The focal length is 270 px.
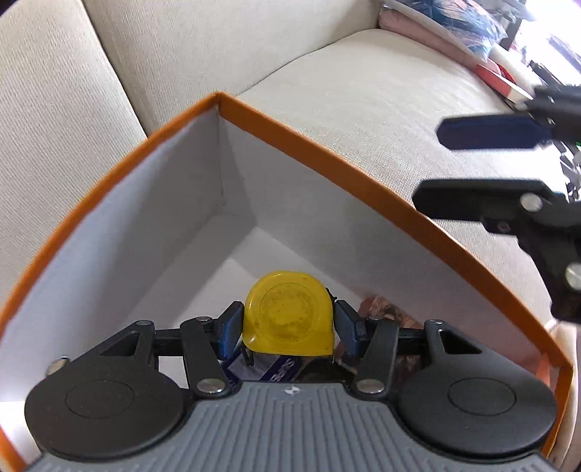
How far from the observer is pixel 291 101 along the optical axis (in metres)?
0.350

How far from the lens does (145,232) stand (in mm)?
188

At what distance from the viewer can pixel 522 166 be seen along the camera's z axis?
346mm

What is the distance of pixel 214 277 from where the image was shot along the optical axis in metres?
0.231

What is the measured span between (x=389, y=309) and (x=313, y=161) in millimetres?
131

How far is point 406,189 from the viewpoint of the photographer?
28.9cm

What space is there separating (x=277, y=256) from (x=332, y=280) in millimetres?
53

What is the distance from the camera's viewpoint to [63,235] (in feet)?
0.384

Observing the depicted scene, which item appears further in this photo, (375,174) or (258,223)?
(375,174)

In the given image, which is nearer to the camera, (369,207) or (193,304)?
(369,207)

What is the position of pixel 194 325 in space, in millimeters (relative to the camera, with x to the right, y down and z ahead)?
(-38, 31, 95)

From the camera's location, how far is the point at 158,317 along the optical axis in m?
0.211

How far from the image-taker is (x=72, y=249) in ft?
0.409

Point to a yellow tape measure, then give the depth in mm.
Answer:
[288,314], 127 mm

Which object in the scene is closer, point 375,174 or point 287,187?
point 287,187

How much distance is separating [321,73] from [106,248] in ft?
1.329

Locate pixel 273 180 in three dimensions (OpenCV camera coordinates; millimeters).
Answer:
(-16, -47, 202)

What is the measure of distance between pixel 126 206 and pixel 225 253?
0.342 ft
